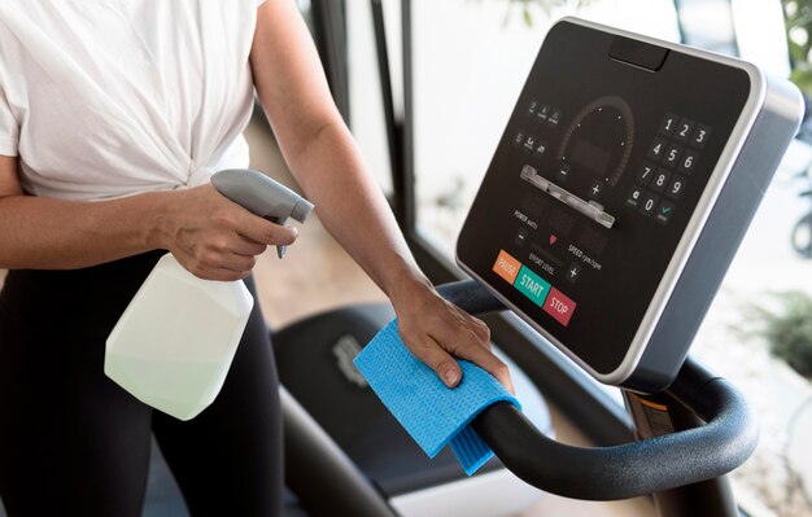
Q: Which object is longer along its longest side, the trigger spray nozzle or the white spray bottle seen at 192,315?
A: white spray bottle
Q: Estimate how far from the lens the white spray bottle seen at 192,315 is. (in m) Leave out the unit.
A: 1.50
Q: Give the depth of the blue cleaning cloth seen at 431,398 relative to the camera. (in m) Leave out the unit.
A: 1.28
Q: Determine whether the white spray bottle seen at 192,315 is narrower than 0.26 m. Yes or no?
A: Yes.
Q: Exceeds 0.2 m in width: the treadmill console? Yes or no?
A: Yes.
